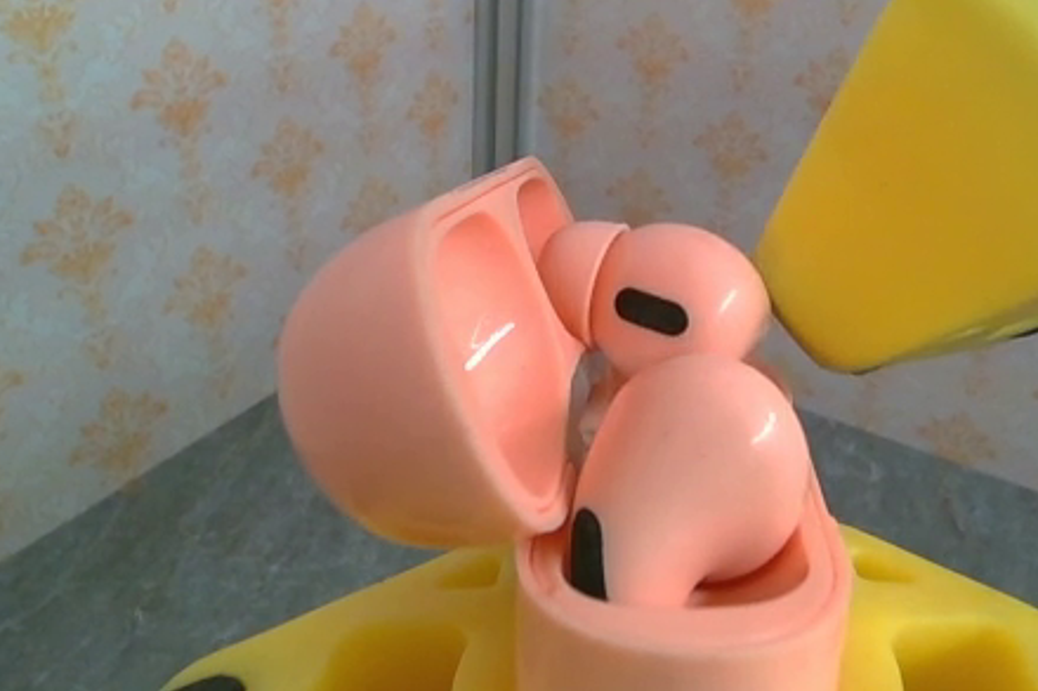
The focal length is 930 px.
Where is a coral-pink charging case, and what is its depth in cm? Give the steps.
Pixel: (425, 352)
Endpoints: (416, 211), (445, 544)
Size in the image = sqrt((445 - 416)**2 + (544 - 211)**2) = 334 px
True size ~ 2.3 cm
Distance = focal length * true size / size in the image = 930 * 2.3 / 334 = 6.4 cm
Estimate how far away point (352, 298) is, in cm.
6.1
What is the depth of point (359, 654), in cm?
6.9
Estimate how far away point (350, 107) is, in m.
0.631
